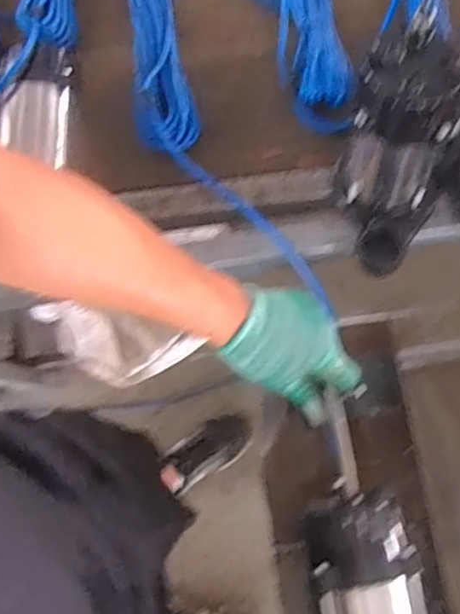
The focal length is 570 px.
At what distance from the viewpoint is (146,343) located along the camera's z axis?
1.281 m

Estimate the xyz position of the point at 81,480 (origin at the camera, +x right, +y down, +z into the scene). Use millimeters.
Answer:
(-107, 125, 465)

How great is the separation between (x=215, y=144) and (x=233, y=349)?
303 millimetres

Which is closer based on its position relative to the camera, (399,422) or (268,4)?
(399,422)

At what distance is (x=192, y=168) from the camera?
68.5cm

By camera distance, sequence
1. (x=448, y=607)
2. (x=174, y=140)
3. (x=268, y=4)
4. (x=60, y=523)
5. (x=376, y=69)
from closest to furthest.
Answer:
(x=60, y=523), (x=376, y=69), (x=448, y=607), (x=174, y=140), (x=268, y=4)

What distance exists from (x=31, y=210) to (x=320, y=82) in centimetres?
42.8

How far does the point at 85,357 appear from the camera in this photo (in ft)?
4.036

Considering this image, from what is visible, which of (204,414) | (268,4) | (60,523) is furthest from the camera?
(204,414)

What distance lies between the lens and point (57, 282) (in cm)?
43.8

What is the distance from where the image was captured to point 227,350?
51.3 cm

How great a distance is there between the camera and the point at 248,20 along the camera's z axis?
747 mm

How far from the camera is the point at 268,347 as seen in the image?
19.95 inches

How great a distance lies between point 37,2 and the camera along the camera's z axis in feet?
2.428

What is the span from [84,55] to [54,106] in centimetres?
11.2

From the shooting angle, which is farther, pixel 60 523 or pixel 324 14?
pixel 324 14

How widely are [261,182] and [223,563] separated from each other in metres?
0.967

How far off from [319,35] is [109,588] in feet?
2.019

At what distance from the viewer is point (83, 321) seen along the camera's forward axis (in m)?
1.153

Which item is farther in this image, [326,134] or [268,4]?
[268,4]

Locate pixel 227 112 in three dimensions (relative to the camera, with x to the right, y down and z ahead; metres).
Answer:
(-0.003, -0.246, 0.703)

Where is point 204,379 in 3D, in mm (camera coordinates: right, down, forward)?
(-52, 166, 1419)

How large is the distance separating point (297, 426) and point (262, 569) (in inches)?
24.24
